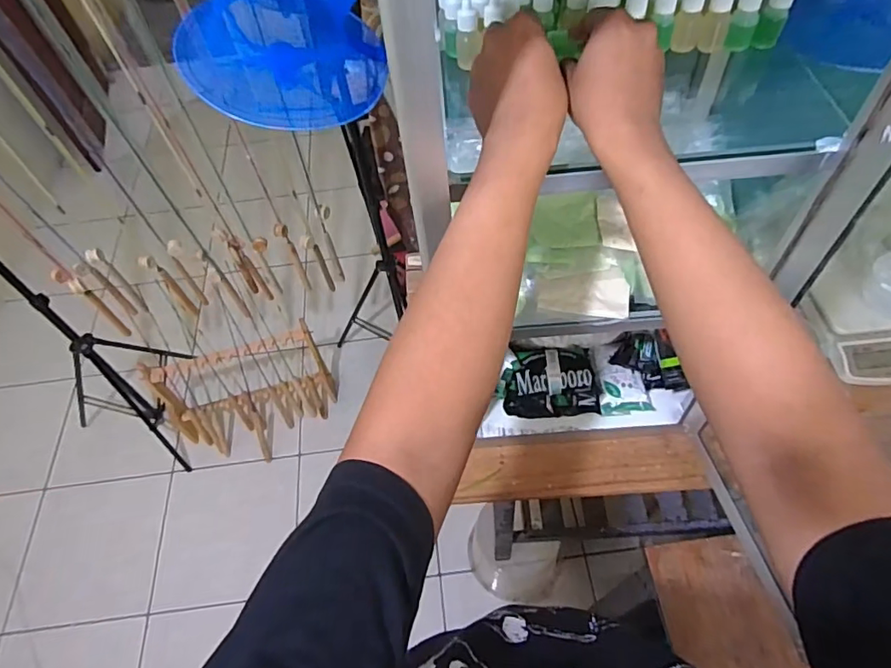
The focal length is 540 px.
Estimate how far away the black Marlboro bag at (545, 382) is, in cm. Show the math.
Edge pixels: (502, 389), (600, 389)
Physical size ≈ 13.6 cm
Size in pixels = 600 - 502 = 98 px
Distance = focal length · physical size / size in pixels = 540 · 13.6 / 98 = 74.9 cm
